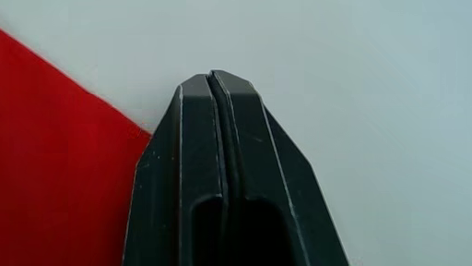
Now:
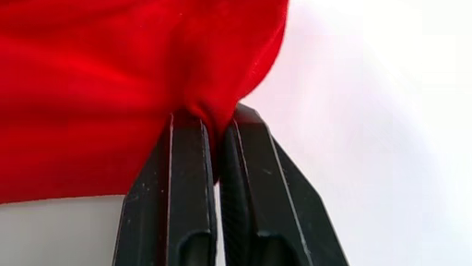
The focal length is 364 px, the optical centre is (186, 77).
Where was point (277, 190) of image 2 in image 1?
on the gripper
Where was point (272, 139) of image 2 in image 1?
on the gripper
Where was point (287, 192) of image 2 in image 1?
on the gripper
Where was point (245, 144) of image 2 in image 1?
on the gripper
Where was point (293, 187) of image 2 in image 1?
on the gripper
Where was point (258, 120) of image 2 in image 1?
on the gripper
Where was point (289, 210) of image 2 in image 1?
on the gripper
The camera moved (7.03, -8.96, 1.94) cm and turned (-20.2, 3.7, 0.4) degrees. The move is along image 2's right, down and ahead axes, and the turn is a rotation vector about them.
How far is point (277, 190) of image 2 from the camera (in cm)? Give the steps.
Match in image 1: it moves with the camera, so can't triangulate
Depth by eye ≈ 6.2 cm
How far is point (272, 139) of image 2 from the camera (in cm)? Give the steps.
Match in image 1: it moves with the camera, so can't triangulate
Depth by eye ≈ 7.1 cm
